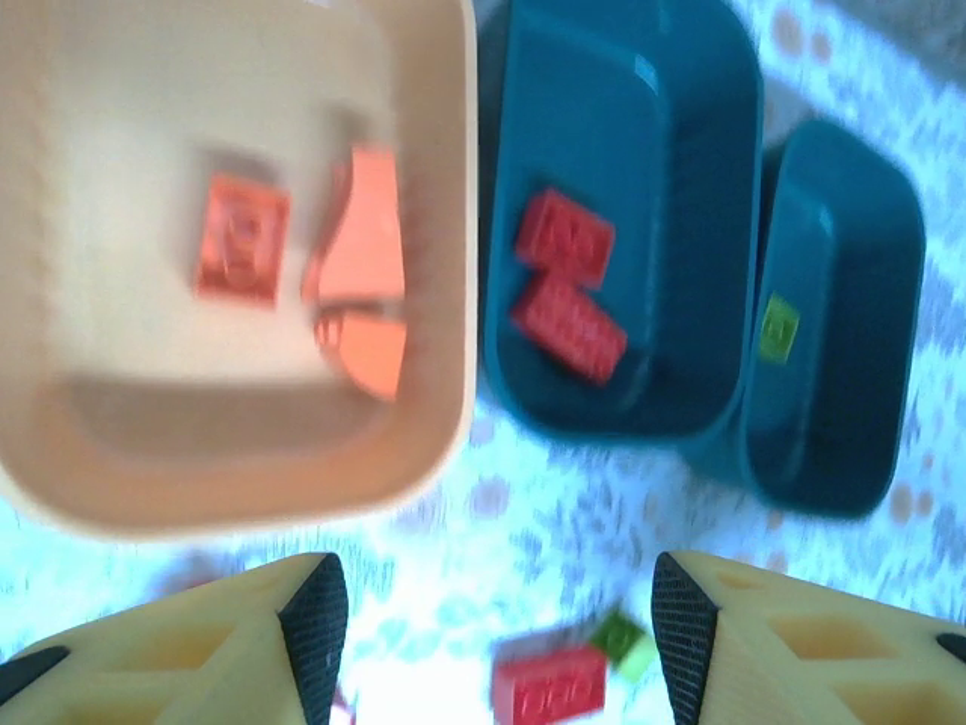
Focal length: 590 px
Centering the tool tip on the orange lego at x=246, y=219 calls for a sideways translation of 0.100 meters left.
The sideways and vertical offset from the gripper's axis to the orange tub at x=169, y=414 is 0.135 meters left and 0.053 meters down.
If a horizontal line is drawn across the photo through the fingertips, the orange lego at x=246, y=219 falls above it.
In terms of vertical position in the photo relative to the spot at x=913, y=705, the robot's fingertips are further up.
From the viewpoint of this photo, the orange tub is 0.243 meters away.
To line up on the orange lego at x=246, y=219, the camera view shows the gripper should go up.
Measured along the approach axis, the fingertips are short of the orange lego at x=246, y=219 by 0.168 meters.
